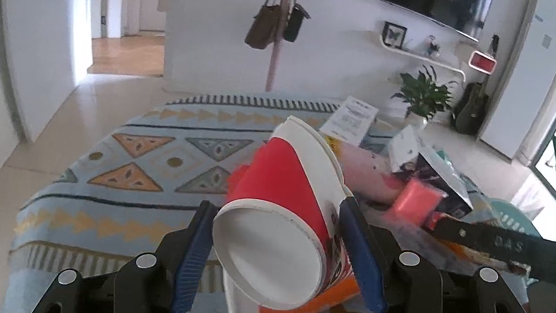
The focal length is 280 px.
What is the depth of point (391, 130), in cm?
45.9
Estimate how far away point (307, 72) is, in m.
1.92
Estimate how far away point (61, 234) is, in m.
0.19
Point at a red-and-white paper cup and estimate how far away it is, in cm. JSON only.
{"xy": [278, 243], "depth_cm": 10.1}
